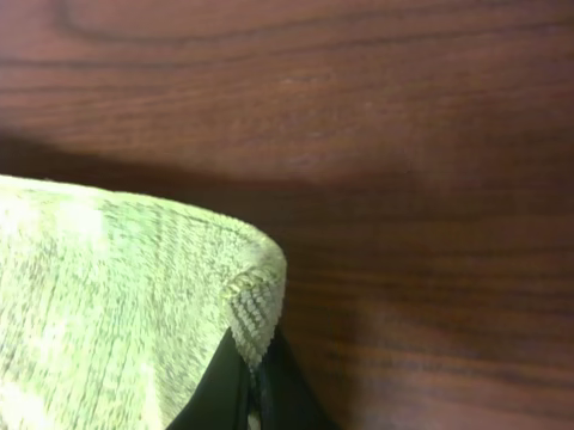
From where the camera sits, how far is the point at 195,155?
0.161m

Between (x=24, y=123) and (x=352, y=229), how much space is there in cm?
18.1

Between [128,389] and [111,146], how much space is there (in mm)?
107

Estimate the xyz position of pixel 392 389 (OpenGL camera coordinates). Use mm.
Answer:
(34, -56, -128)

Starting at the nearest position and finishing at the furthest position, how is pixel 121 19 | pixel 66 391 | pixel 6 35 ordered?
pixel 66 391 → pixel 121 19 → pixel 6 35

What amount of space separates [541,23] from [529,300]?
8.8cm

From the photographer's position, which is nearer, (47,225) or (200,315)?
(200,315)

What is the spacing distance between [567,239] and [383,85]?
0.245ft

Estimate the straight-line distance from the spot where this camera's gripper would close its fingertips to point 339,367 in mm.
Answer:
50

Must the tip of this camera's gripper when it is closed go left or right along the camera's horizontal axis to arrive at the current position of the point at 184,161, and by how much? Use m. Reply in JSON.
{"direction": "left", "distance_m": 0.034}

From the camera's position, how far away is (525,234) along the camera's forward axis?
124mm

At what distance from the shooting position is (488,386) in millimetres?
121

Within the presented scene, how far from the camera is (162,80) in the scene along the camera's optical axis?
6.75 inches

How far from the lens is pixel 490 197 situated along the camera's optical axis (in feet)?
0.421

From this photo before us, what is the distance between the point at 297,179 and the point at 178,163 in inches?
2.10

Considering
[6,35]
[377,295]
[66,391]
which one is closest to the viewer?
[377,295]

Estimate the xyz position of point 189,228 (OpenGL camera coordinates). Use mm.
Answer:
(-36, -5, -142)

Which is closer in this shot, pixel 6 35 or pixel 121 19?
pixel 121 19

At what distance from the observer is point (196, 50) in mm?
168

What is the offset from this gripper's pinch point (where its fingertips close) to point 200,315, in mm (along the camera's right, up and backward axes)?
(-22, -2, -44)

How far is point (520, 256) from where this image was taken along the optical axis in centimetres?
12.4

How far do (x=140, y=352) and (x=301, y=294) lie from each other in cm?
6.9

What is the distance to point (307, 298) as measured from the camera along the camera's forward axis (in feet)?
0.458

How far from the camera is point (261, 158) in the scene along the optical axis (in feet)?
0.500

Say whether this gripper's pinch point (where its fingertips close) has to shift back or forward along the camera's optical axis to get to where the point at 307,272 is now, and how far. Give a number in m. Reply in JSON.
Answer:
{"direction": "forward", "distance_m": 0.047}

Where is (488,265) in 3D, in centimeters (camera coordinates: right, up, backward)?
(6.2, -1.6, -12.6)
